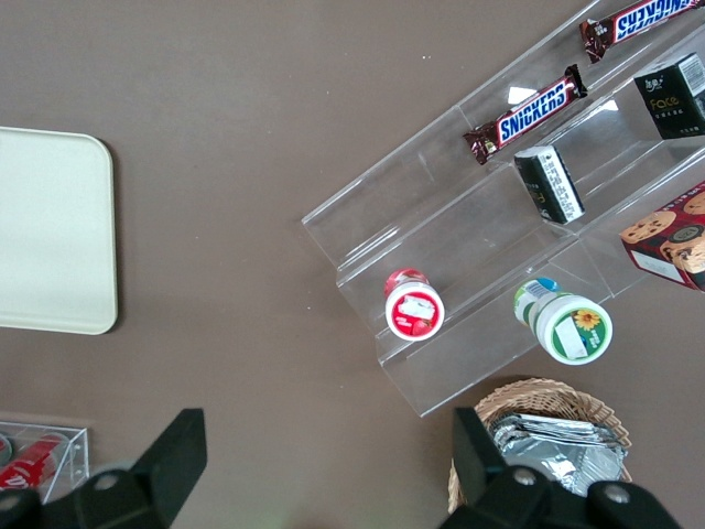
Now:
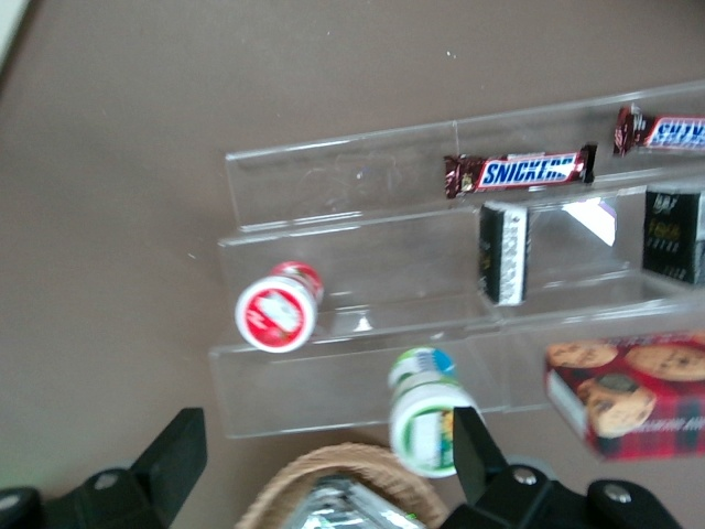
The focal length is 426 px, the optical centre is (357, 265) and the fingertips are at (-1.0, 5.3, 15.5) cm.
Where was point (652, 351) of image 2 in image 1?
[702, 195]
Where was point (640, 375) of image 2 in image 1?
[702, 217]
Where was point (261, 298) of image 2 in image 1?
[400, 305]
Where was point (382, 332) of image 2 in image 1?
[491, 286]
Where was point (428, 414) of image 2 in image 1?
[564, 321]
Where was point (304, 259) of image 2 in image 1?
[401, 266]
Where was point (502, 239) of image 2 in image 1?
[546, 175]
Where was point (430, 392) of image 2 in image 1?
[555, 307]
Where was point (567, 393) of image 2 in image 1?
[655, 258]
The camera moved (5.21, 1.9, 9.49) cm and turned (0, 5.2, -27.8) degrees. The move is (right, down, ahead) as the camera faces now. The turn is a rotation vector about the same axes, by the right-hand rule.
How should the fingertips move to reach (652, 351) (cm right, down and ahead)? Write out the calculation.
Same point in image 1: (702, 195)
Lens distortion: small, but the shift is too small to rely on once the turn is undone
Estimated depth ≈ 29.6 cm
Right of the camera ≈ 20.8 cm
Down from the camera ≈ 6.1 cm
From the fingertips = (right, down, depth) − fingertips = (20.8, 6.1, 29.6) − (-1.0, 5.3, 15.5) = (21.8, 0.8, 14.1) cm
Between the fingers? no
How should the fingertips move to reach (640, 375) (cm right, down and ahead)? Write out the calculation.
Same point in image 1: (702, 217)
Lens distortion: small, but the shift is too small to rely on once the turn is undone
Estimated depth ≈ 27.0 cm
Right of the camera ≈ 18.2 cm
Down from the camera ≈ 7.1 cm
From the fingertips = (right, down, depth) − fingertips = (18.2, 7.1, 27.0) − (-1.0, 5.3, 15.5) = (19.2, 1.8, 11.5) cm
Between the fingers? no
